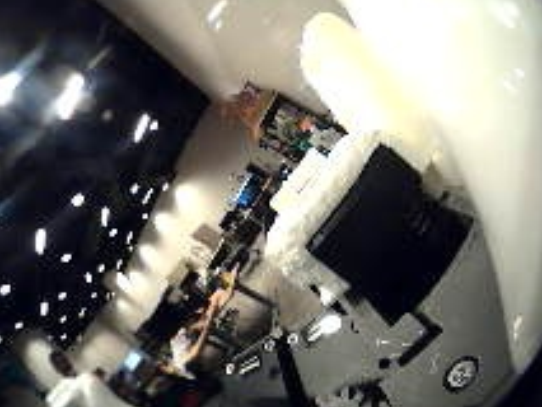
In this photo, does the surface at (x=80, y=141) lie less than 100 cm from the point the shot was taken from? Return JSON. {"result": false}
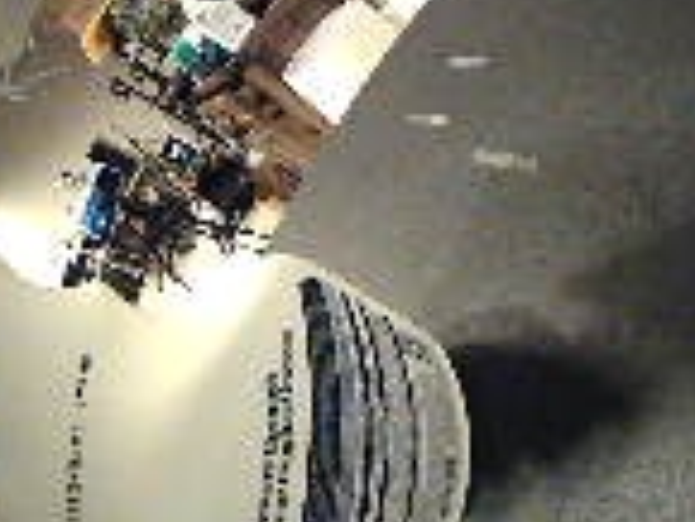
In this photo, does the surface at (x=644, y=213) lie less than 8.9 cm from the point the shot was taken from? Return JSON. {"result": false}
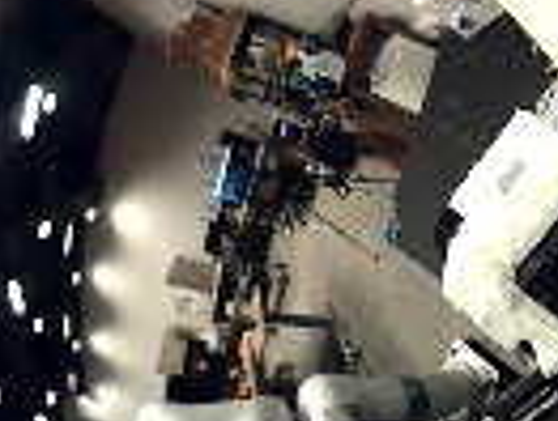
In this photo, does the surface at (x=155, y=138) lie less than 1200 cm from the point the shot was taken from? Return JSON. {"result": true}
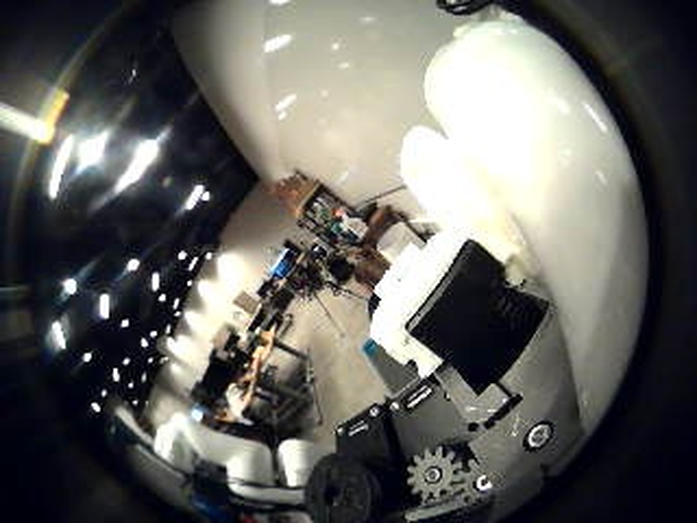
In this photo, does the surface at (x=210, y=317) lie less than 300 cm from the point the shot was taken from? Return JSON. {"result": false}
